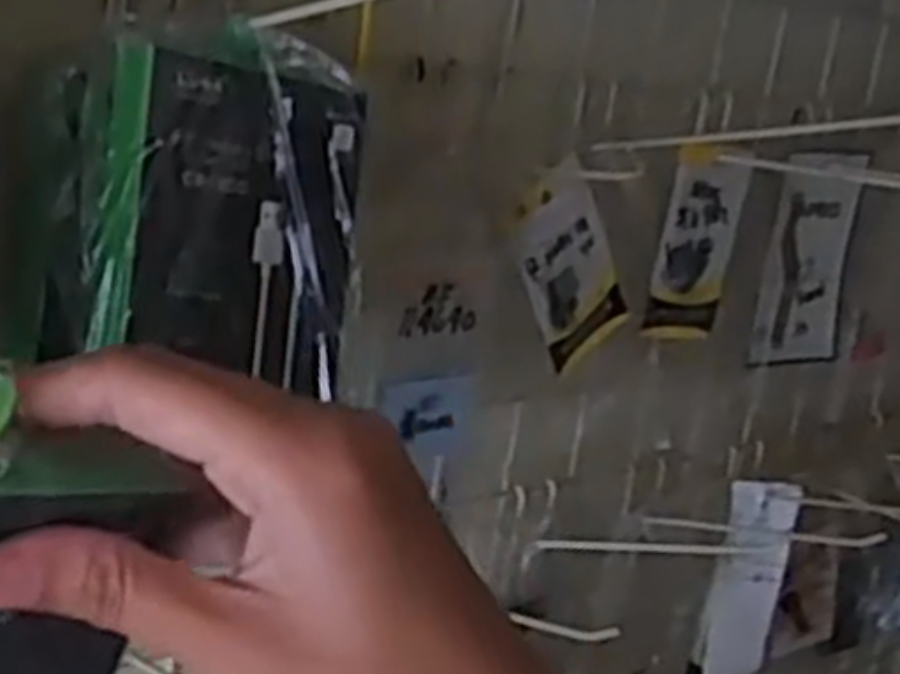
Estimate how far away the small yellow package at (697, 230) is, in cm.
79.7
